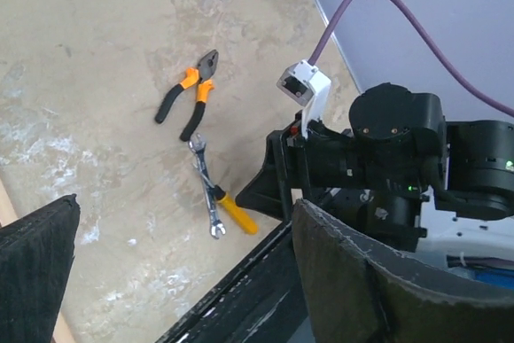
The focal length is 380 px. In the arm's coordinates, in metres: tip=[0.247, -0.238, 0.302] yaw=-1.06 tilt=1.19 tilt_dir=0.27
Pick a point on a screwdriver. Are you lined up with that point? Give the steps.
Screwdriver: pixel (237, 214)
Where the gripper would land if lowered straight down: (52, 234)
Error right in the image ~ 0.225 m
Error up in the image ~ 0.031 m
Image right, in the arm's axes = (cos(yaw), sin(yaw)) = (cos(-1.06), sin(-1.06)) = (0.489, -0.872)
Image up, in the arm's axes = (-sin(yaw), cos(yaw)) = (0.872, 0.489)
Move = error right * image right + error up * image up = 0.225 * (0.489, -0.872) + 0.031 * (0.872, 0.489) = (0.137, -0.181) m
New position = tip + move = (0.247, -0.238) + (0.137, -0.181) = (0.384, -0.419) m
Distance to move = sqrt(0.137**2 + (-0.181)**2) = 0.227 m
Lined up (within 0.02 m)? 0.227 >= 0.02, so no
